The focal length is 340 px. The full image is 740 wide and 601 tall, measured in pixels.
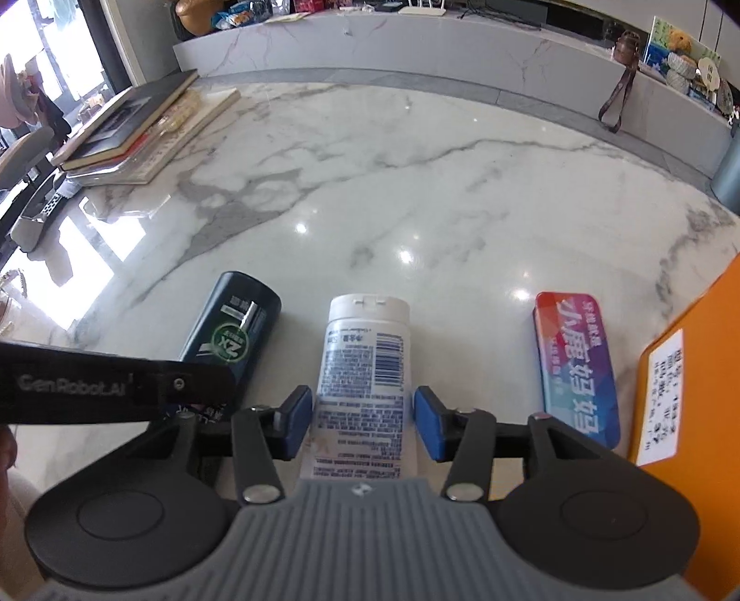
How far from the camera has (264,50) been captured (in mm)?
1463

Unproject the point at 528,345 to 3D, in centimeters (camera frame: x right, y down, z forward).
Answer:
(9.6, 1.9, 18.6)

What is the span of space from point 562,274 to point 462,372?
4.14 inches

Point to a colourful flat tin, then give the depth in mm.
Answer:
(576,364), 161 mm

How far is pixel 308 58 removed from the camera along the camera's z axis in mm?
1443

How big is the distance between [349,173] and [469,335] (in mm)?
175

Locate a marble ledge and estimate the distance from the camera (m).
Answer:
(416, 50), 1.222 m

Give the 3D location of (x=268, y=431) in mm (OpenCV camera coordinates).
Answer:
(-28, 34, 94)

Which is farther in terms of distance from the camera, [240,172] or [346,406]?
[240,172]

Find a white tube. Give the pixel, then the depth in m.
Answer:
(363, 370), 0.161 m

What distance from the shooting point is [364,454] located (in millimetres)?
138

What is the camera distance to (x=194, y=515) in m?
0.047

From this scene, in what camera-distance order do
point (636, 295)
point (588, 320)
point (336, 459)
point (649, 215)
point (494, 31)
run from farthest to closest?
point (494, 31) → point (649, 215) → point (636, 295) → point (588, 320) → point (336, 459)

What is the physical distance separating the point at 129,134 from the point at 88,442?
0.343m

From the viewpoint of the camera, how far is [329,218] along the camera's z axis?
25.2 centimetres

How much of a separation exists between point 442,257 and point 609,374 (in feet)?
0.427

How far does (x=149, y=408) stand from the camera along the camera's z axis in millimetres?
100

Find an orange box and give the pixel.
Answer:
(694,393)

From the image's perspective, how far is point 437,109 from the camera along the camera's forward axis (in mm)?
337

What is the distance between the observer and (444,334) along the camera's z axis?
0.195 meters

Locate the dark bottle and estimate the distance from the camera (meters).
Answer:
(229, 333), 0.172 meters

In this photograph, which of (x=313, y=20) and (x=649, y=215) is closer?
(x=649, y=215)
